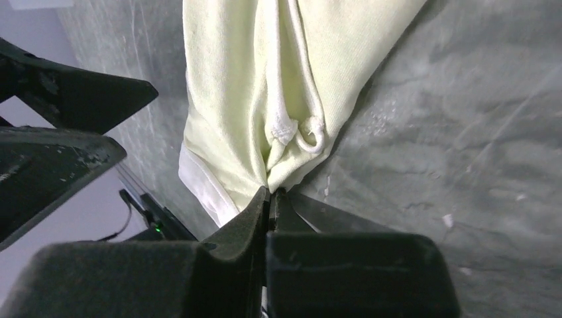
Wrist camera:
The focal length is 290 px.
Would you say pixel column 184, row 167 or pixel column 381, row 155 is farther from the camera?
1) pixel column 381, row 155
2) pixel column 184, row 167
2
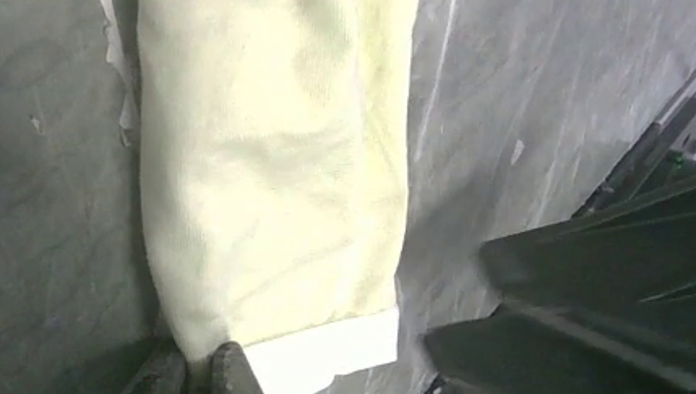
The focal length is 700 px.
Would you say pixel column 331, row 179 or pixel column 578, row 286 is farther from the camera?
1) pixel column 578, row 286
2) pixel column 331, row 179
1
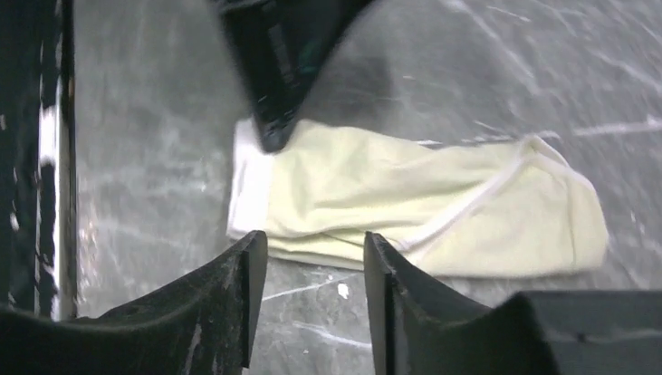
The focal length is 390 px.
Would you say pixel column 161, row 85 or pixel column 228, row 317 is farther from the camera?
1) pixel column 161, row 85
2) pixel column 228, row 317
1
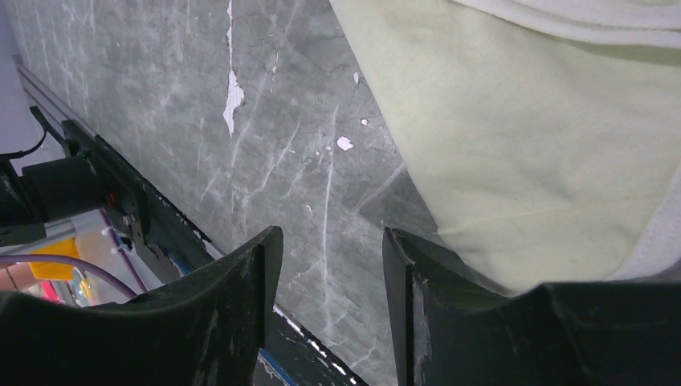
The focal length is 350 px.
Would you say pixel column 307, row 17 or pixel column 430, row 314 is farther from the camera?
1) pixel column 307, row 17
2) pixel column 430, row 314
1
